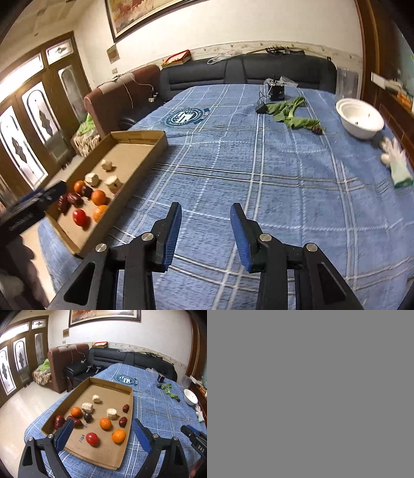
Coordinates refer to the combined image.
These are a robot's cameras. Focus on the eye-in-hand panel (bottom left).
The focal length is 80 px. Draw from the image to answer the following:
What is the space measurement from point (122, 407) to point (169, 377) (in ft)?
4.402

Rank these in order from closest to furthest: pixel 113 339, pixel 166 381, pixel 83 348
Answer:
1. pixel 166 381
2. pixel 113 339
3. pixel 83 348

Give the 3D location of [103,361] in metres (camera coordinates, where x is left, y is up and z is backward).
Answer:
(-0.014, 0.683, -1.415)

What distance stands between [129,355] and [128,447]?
140.2cm

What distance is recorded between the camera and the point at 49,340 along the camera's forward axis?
198.1 cm

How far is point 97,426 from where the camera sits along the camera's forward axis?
0.211m

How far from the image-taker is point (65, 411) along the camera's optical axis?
0.783 ft

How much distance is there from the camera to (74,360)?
1423 millimetres

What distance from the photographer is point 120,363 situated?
67.0 cm

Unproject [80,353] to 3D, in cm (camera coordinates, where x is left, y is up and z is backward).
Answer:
(47.4, 91.9, -145.6)

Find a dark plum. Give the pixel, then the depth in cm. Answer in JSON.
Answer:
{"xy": [87, 417], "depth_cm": 21.0}

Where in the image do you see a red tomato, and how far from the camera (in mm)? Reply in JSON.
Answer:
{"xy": [92, 438], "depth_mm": 158}

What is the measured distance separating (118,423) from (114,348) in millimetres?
1664

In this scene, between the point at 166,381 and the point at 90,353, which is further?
the point at 90,353

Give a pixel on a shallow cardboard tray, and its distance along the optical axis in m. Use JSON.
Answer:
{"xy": [130, 408], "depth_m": 0.248}

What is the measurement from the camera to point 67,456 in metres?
0.130

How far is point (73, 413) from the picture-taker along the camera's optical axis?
0.702 ft

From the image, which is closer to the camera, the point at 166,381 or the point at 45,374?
the point at 166,381

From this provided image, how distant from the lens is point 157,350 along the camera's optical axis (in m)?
1.069

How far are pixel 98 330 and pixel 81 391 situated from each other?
70.86 inches
